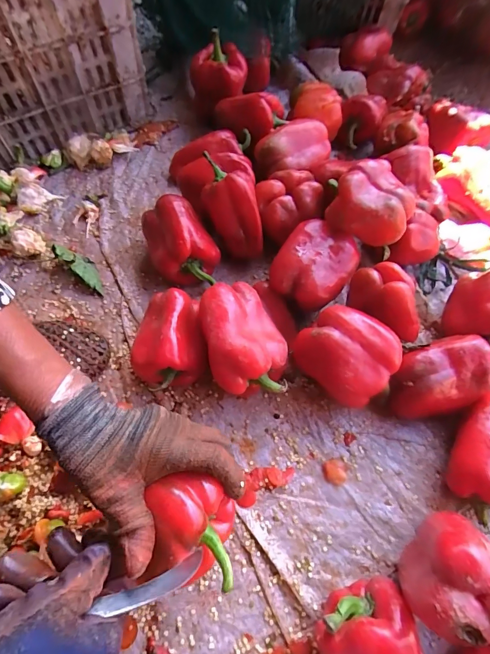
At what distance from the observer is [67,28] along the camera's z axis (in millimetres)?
501

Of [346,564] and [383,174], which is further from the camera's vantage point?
[383,174]

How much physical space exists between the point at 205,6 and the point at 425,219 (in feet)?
1.750

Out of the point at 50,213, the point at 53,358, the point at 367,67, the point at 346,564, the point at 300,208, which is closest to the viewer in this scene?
the point at 53,358

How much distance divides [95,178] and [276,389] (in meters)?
0.465

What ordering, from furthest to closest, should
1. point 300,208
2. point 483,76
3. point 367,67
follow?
point 483,76
point 367,67
point 300,208

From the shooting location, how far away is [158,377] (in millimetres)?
423

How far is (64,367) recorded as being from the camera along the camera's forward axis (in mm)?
290

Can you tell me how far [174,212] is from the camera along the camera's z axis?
463mm

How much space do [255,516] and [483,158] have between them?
1.939ft

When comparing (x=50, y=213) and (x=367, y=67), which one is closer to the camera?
(x=50, y=213)

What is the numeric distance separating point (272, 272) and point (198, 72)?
0.398m

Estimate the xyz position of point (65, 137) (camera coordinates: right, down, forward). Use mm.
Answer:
(-296, -313, 604)

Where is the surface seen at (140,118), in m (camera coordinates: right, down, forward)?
(-0.186, -0.371, 0.652)

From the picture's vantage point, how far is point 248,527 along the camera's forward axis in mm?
380

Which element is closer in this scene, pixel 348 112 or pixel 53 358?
pixel 53 358

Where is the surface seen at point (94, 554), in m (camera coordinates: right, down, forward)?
(-0.103, 0.156, 0.251)

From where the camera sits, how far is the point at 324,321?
398 millimetres

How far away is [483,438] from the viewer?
370 millimetres

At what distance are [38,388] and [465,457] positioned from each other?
40.0 centimetres

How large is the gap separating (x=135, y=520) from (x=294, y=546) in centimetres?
19.7

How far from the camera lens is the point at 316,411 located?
437mm

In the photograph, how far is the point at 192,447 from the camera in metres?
0.282
